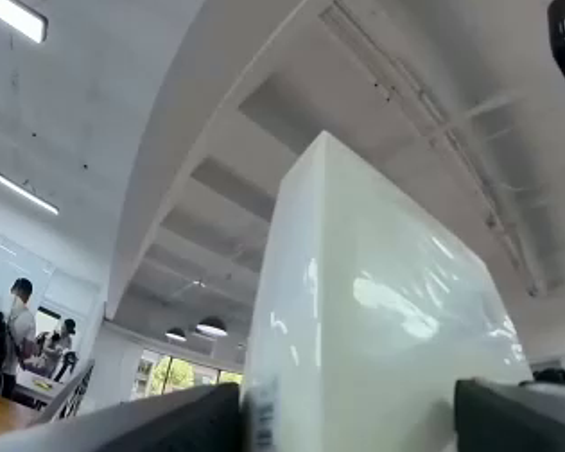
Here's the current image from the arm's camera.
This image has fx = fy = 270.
Q1. Which sits in front relative to the camera, the spot at pixel <185, 237> or the spot at pixel <433, 86>?
A1. The spot at pixel <433, 86>, by the look of it.

Q2. Which sits in front relative to the camera, the spot at pixel <352, 20> or the spot at pixel <456, 207>?
A2. The spot at pixel <352, 20>, by the look of it.

Q3. Which sits in front relative to the camera, the spot at pixel <438, 40> or the spot at pixel <237, 191>?
A3. The spot at pixel <438, 40>, by the look of it.

